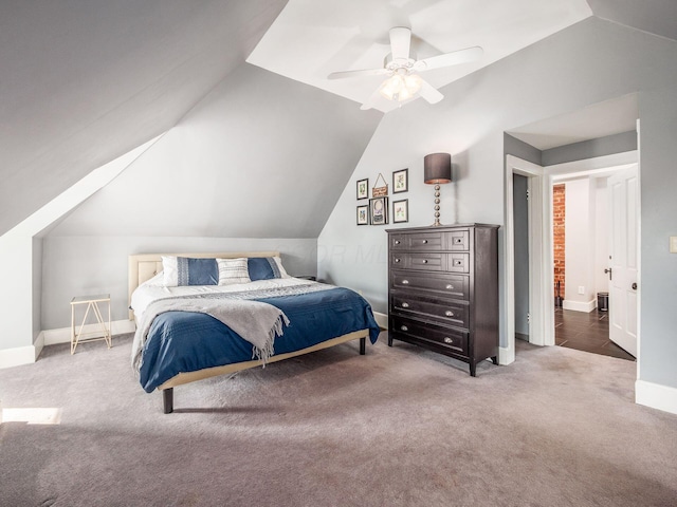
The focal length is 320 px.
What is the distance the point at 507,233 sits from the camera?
3.09m

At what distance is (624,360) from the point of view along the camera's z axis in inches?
123

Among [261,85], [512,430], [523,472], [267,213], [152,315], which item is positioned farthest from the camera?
[267,213]

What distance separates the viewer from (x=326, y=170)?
459cm

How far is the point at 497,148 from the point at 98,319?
4.87 metres

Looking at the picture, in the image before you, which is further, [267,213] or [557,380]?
[267,213]

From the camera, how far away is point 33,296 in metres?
3.26

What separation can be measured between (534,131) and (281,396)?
10.7 ft

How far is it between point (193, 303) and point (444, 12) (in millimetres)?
2909

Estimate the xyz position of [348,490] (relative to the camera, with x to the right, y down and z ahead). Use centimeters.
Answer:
(5, 113, 153)

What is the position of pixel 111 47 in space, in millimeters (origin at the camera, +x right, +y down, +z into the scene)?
(-826, -753, 1175)

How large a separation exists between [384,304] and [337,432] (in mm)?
2509

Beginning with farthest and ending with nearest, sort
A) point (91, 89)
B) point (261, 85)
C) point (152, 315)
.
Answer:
1. point (261, 85)
2. point (152, 315)
3. point (91, 89)

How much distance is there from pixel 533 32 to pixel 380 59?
1258mm

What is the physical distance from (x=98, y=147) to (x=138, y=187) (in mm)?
1653

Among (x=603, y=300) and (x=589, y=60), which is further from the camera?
(x=603, y=300)

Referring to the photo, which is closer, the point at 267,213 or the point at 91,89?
the point at 91,89

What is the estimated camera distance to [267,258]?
188 inches

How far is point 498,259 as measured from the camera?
3129 millimetres

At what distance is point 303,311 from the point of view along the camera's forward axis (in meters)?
2.85

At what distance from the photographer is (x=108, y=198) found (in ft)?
12.0

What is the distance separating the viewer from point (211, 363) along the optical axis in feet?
7.61

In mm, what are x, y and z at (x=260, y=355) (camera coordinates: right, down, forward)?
(-617, 810, 2559)
